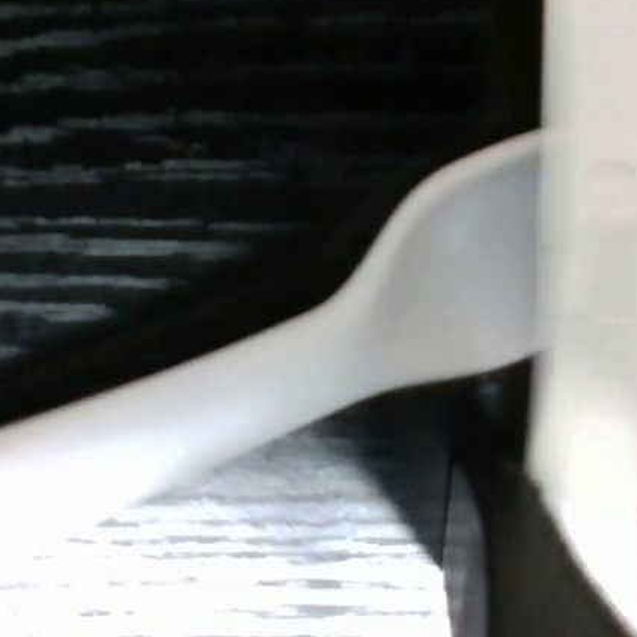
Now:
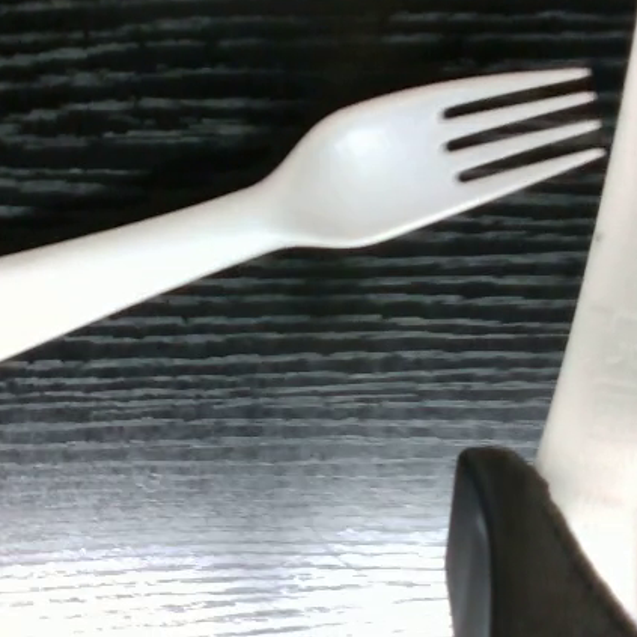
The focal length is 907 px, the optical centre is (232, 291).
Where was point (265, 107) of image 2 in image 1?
[380, 125]
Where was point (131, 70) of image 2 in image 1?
[169, 65]
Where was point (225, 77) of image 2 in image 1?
[317, 77]
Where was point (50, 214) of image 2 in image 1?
[42, 285]
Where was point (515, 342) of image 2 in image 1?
out of view
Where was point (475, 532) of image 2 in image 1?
on the gripper
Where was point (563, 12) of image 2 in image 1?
out of view
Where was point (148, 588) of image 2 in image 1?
out of view
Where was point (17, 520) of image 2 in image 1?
out of view
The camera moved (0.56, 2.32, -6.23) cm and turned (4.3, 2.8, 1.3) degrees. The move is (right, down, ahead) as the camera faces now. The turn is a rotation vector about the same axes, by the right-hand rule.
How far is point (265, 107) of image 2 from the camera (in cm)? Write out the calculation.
Same point in image 1: (380, 125)
Lens distortion: small
With the camera's turn undone = (380, 125) rotated by (-4.3, -2.8, -1.3) degrees = (330, 193)
Parallax in y = 193 - 107 = 86 px
Pixels from centre = 193 - 291 = -98 px
Depth = (focal length * move down - pixels from centre * move ahead) / parallax = (907 * 2.32 - (-98) * (-6.23)) / 86 = (2104.24 - 610.54) / 86 = 1493.7 / 86 = 17.4 cm
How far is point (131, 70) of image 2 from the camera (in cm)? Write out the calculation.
Same point in image 1: (169, 65)
Lens distortion: small
With the camera's turn undone = (169, 65) rotated by (-4.3, -2.8, -1.3) degrees = (121, 137)
Parallax in y = 137 - 70 = 67 px
Pixels from centre = 137 - 291 = -154 px
Depth = (focal length * move down - pixels from centre * move ahead) / parallax = (907 * 2.32 - (-154) * (-6.23)) / 67 = (2104.24 - 959.42) / 67 = 1144.82 / 67 = 17.1 cm
